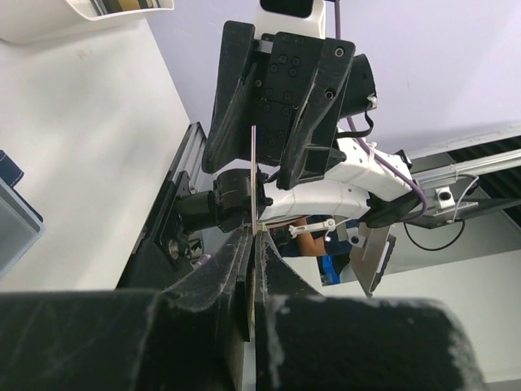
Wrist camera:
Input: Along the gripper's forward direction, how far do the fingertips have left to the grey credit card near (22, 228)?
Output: Still 4.1 centimeters.
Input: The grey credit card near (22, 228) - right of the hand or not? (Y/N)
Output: N
